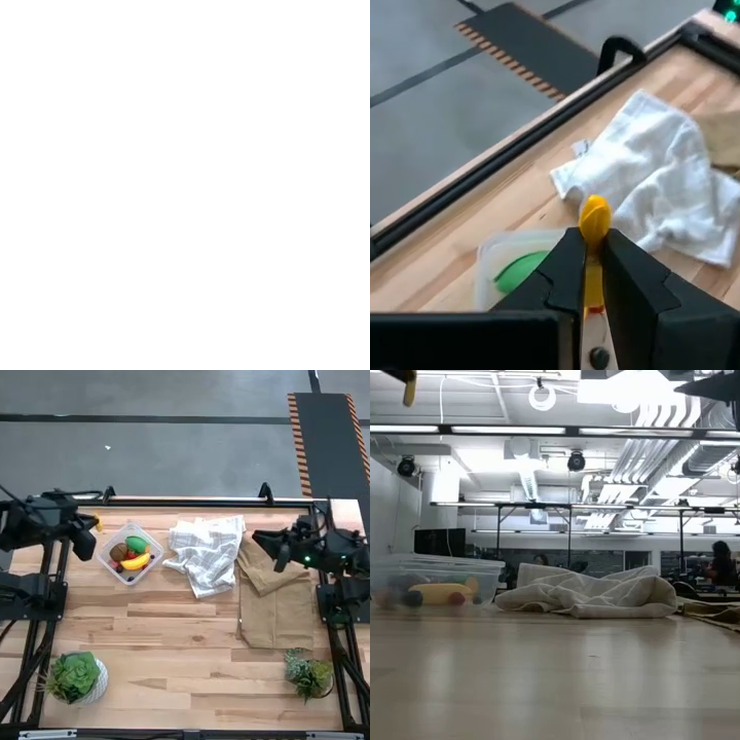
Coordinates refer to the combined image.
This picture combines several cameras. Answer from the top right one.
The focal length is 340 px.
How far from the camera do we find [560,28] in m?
2.464

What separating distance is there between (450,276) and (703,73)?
649 mm

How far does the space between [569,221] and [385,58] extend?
6.877 feet

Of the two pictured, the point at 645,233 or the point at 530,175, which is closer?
the point at 645,233

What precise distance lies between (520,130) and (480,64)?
1.738 meters

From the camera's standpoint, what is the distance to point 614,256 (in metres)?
0.084

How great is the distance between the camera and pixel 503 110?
1.894m

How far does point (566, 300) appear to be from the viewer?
62 mm

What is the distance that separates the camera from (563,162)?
56.0 centimetres

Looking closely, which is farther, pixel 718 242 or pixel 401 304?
pixel 718 242

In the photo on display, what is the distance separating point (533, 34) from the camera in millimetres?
2412

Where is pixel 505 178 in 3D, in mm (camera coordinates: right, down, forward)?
(-77, -10, 536)

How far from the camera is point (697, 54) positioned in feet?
2.474

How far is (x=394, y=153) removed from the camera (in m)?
1.675

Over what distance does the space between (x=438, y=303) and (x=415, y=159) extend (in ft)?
4.466

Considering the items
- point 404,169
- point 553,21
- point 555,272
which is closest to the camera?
point 555,272

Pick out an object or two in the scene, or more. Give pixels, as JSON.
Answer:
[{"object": "clear box", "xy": [505, 264]}]

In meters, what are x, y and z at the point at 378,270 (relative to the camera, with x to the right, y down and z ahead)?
(-0.233, 0.113, 0.449)
